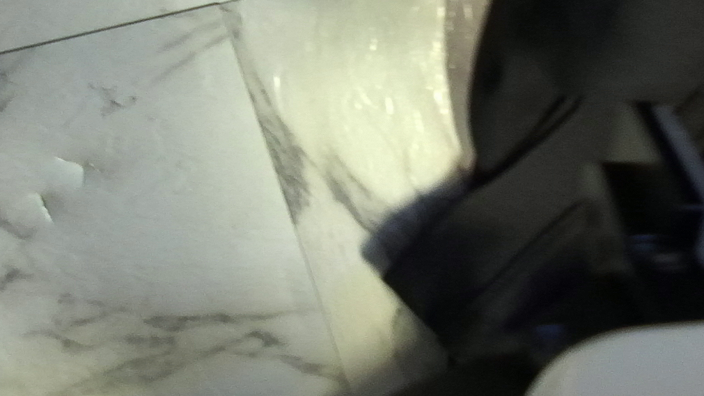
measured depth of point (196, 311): 10.8 in
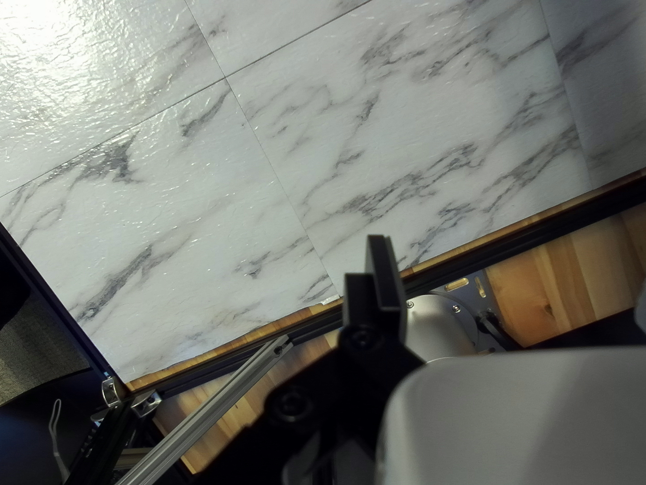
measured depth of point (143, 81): 18.9 in
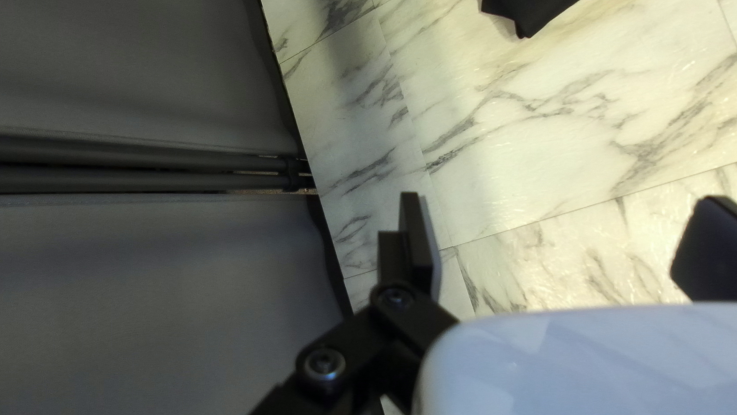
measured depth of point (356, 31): 22.6 in
